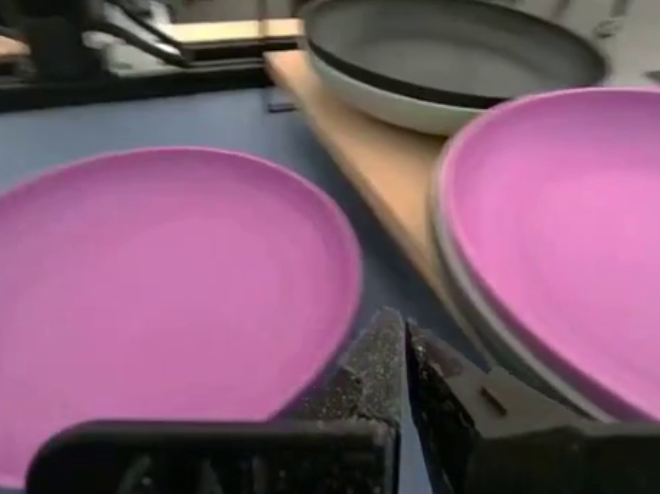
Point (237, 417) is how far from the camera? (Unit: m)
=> 0.171
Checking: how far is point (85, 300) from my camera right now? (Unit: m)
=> 0.218
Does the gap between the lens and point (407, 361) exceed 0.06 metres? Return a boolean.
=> true
